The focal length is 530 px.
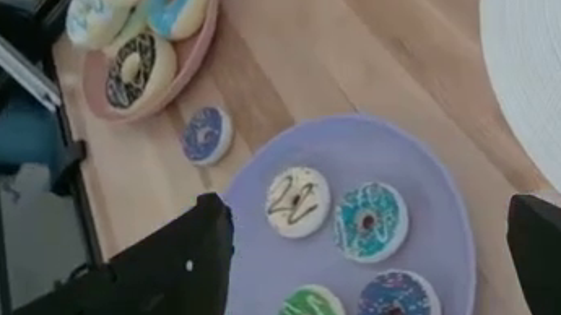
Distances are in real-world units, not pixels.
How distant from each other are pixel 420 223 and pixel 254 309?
0.129 m

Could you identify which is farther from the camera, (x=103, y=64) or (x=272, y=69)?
(x=103, y=64)

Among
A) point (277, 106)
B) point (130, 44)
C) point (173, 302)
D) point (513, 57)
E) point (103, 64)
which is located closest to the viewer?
point (173, 302)

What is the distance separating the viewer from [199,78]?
0.493 metres

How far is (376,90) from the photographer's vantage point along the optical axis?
36.2 centimetres

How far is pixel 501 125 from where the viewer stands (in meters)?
0.299

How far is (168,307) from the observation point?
0.075m

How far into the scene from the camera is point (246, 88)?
448mm

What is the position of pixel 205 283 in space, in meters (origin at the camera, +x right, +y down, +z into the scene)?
(-0.012, 0.021, 0.090)

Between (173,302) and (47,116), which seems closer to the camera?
(173,302)

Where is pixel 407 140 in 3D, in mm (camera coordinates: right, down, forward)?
(76, -10, 311)

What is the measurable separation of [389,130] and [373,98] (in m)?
0.047

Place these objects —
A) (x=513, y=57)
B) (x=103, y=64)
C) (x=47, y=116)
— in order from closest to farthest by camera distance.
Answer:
1. (x=513, y=57)
2. (x=103, y=64)
3. (x=47, y=116)

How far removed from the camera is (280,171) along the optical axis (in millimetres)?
378

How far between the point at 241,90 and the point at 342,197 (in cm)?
16.2

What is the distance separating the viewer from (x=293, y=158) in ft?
1.229

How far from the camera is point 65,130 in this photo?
611 mm

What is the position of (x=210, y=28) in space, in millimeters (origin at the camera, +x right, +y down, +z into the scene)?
(-62, -116, 477)

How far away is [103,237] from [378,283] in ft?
0.997

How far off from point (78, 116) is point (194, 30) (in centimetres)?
20.5

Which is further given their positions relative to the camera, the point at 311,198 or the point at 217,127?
the point at 217,127

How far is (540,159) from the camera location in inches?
10.99

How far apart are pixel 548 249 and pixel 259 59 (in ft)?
1.240
